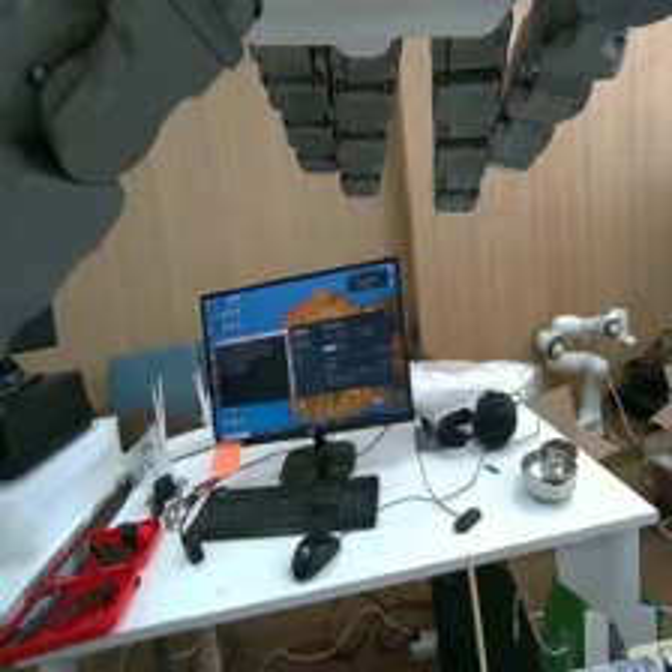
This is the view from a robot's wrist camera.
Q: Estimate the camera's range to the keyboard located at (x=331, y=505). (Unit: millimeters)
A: 937 mm
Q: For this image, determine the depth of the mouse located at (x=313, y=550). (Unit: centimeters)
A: 78.5 cm
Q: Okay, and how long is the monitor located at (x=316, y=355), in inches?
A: 21.3 in
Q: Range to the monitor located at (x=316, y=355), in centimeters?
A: 109.1 cm
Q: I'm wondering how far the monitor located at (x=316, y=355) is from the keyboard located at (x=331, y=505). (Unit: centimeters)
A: 29.9 cm
